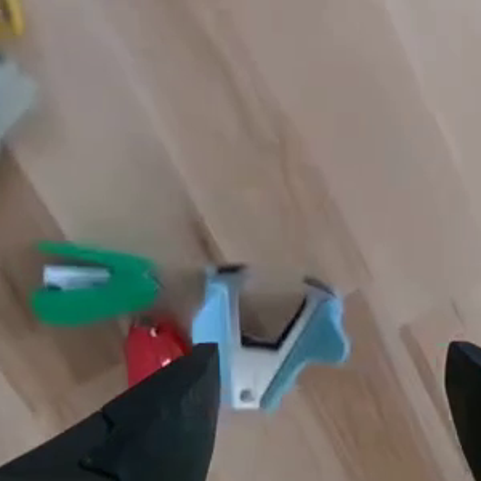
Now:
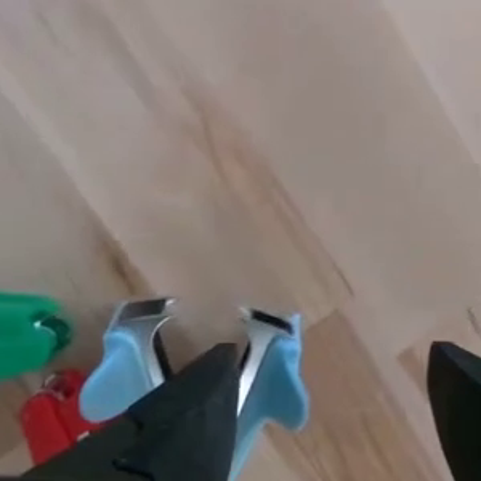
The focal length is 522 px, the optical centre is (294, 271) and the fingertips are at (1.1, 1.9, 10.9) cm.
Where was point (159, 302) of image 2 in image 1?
[243, 264]
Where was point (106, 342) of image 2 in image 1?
[207, 289]
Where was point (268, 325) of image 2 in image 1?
[318, 289]
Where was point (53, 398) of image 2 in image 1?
[149, 333]
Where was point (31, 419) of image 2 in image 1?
[130, 348]
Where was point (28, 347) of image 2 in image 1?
[138, 290]
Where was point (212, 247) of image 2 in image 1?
[275, 231]
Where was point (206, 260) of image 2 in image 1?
[268, 241]
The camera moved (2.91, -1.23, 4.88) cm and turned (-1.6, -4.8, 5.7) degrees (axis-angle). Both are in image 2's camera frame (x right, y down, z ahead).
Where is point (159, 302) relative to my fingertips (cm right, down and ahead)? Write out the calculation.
In image 1: (243, 264)
Lens distortion: small
Corrected for the turn = (243, 264) rotated by (1.6, 4.8, -5.7) degrees = (286, 252)
Shift in x = 286 − 159 = 127 px
Pixels from centre = 286 − 294 = -8 px
Depth = (focal length × move right − pixels from centre × move ahead) ÷ shift = (522 × 2.91 − (-8) × 4.88) ÷ 127 = (1519.02 − (-39.04)) ÷ 127 = 1558.06 ÷ 127 = 12.3 cm
Right of the camera = (x − centre x) × depth ÷ focal length = (159 − 294) × 12.3 ÷ 522 = -3.2 cm
Down from the camera = (y − centre y) × depth ÷ focal length = (302 − 271) × 12.3 ÷ 522 = 0.7 cm
Offset = (right, down, depth) − fingertips = (-3.2, 0.7, 12.3) − (1.1, 1.9, 10.9) = (-4.3, -1.2, 1.4) cm
Would closing now pinch that exact spot? no
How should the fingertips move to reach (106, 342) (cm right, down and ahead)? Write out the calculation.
In image 1: (207, 289)
Lens distortion: small
Corrected for the turn = (207, 289) rotated by (1.6, 4.8, -5.7) degrees = (253, 281)
Shift in x = 253 − 106 = 147 px
Pixels from centre = 253 − 294 = -41 px
Depth = (focal length × move right − pixels from centre × move ahead) ÷ shift = (522 × 2.91 − (-41) × 4.88) ÷ 147 = (1519.02 − (-200.08)) ÷ 147 = 1719.1 ÷ 147 = 11.7 cm
Right of the camera = (x − centre x) × depth ÷ focal length = (106 − 294) × 11.7 ÷ 522 = -4.2 cm
Down from the camera = (y − centre y) × depth ÷ focal length = (342 − 271) × 11.7 ÷ 522 = 1.6 cm
Offset = (right, down, depth) − fingertips = (-4.2, 1.6, 11.7) − (1.1, 1.9, 10.9) = (-5.3, -0.3, 0.8) cm
Would closing now pinch that exact spot? no
